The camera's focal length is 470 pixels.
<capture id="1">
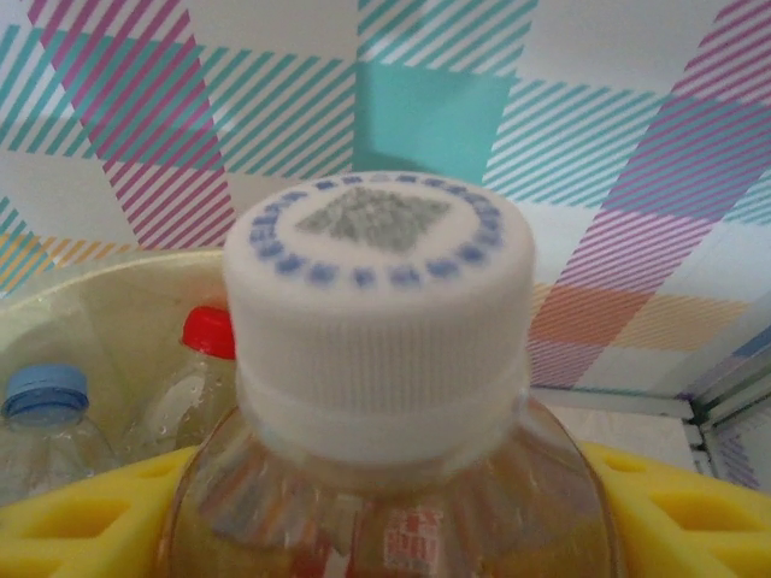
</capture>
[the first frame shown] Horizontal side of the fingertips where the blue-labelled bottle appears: left
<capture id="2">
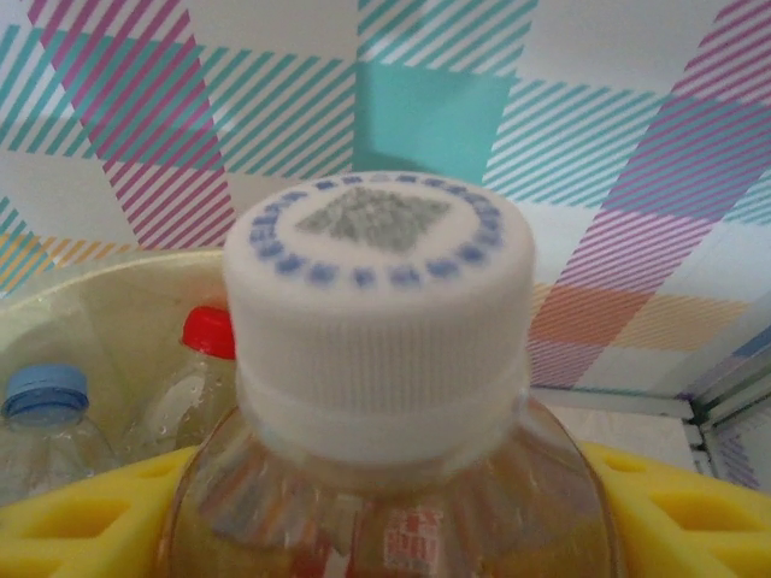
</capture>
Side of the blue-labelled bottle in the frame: left.
